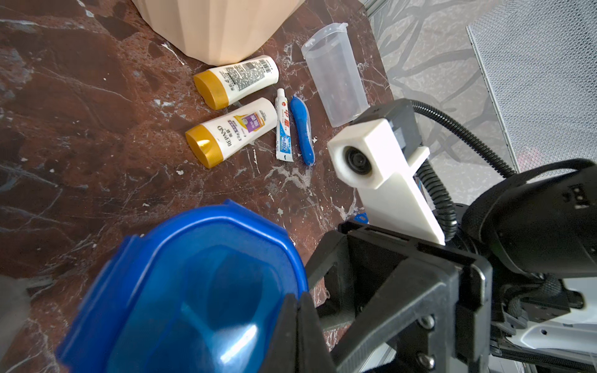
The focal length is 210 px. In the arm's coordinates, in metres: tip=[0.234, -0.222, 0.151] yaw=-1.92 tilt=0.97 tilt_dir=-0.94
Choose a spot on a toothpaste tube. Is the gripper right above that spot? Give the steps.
Toothpaste tube: pixel (283, 130)
Spot straight below the gripper: (201, 276)
Offset right in the image ≈ 0.088 m
Offset up in the image ≈ 0.181 m
Image right, in the arm's axes = (cos(yaw), sin(yaw)) = (cos(-1.92), sin(-1.92)) = (-0.342, -0.940)
Image up, in the arm's axes = (-sin(yaw), cos(yaw)) = (0.940, -0.342)
Move = offset right × image right + offset up × image up = 0.088 × (-0.342, -0.940) + 0.181 × (0.940, -0.342) = (0.140, -0.145) m
Goal = tip + move = (0.234, -0.222) + (0.140, -0.145) = (0.374, -0.367) m
Distance to move = √(0.140² + (-0.145)²) = 0.202 m
Lined up (within 0.02 m)? 0.202 ≥ 0.02, so no
